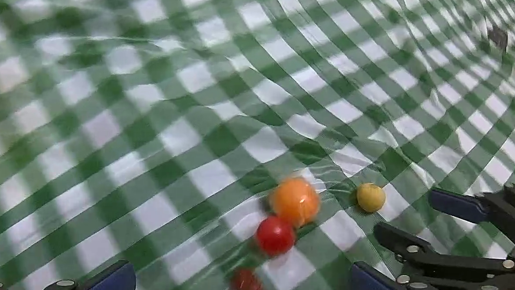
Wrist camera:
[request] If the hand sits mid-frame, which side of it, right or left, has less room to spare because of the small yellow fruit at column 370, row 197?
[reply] Right.
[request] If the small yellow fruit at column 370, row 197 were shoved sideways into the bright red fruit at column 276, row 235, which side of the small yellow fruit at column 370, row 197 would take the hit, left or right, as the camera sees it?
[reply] Left.
